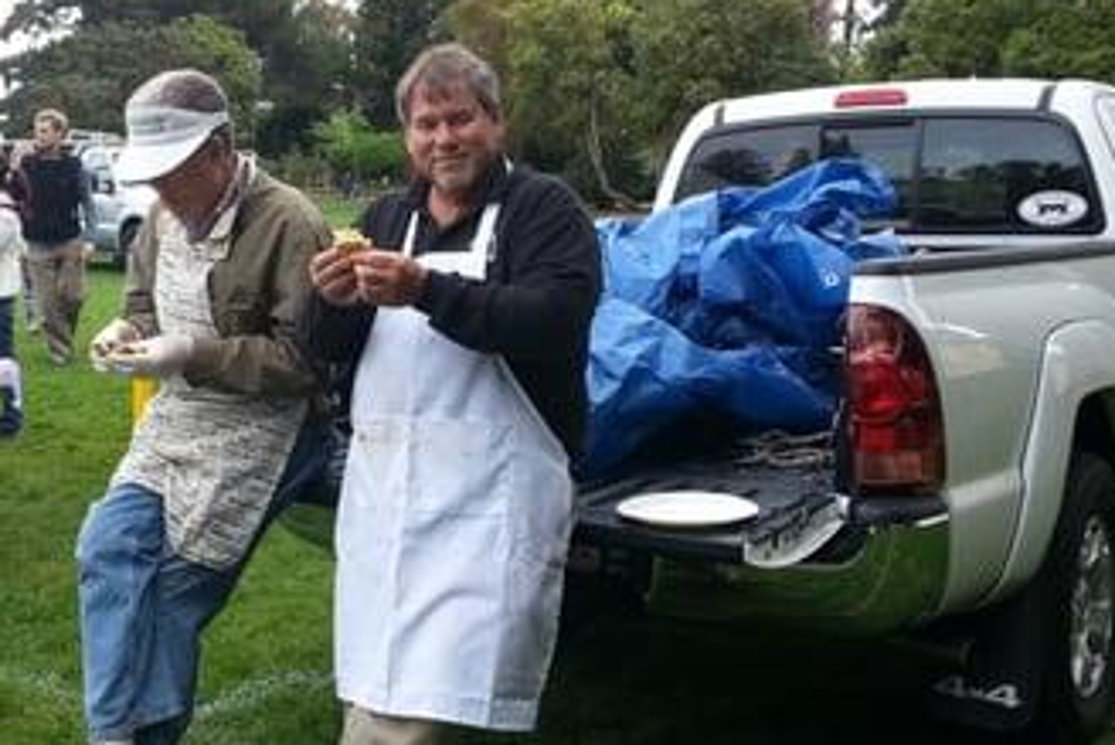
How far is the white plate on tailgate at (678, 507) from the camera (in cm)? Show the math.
Endpoints: (614, 509), (760, 509)
True size ≈ 31.0 cm
Apparent size = 760 - 614 = 146 px
Focal length ≈ 1550 px
Depth = focal length × true size / apparent size = 1550 × 31.0 / 146 = 329.1 cm
